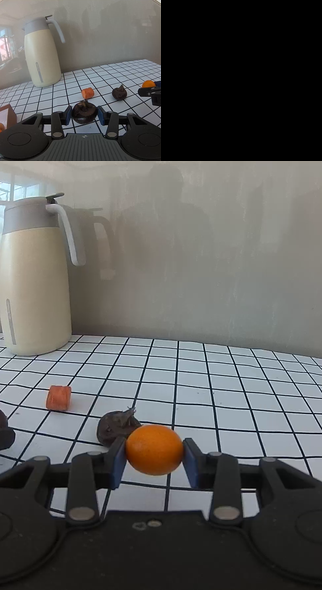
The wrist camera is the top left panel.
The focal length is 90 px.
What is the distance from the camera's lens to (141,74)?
13.63 inches

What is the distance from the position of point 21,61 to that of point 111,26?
1.704 ft

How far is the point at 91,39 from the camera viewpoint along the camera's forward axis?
445mm

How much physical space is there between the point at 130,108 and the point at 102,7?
0.499 m

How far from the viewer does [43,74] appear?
0.321 meters

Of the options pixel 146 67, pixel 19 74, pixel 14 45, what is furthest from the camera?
pixel 19 74

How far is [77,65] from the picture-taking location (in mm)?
485

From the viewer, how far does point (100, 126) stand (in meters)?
0.168

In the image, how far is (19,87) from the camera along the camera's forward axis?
1.246 feet

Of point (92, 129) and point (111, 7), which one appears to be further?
point (111, 7)

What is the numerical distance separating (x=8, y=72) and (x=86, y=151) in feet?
1.837

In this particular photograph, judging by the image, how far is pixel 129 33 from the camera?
1.520ft

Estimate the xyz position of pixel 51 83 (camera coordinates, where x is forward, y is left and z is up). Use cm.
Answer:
(34.8, 11.4, -1.0)

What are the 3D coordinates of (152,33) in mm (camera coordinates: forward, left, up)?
(484, -546, 381)

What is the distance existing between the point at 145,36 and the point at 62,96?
26.50 inches

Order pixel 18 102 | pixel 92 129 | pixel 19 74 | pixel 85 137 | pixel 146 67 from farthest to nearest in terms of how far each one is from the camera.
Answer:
pixel 19 74 → pixel 146 67 → pixel 18 102 → pixel 92 129 → pixel 85 137

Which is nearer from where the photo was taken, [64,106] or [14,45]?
[64,106]

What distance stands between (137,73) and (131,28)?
1.047 ft

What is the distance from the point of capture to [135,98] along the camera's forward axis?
0.224 metres

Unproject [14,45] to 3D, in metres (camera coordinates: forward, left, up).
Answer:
(0.366, 0.346, 0.185)

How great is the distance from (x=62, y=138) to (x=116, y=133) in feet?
0.134

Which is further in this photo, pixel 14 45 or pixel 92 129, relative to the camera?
pixel 14 45

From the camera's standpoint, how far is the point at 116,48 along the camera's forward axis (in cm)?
49.1
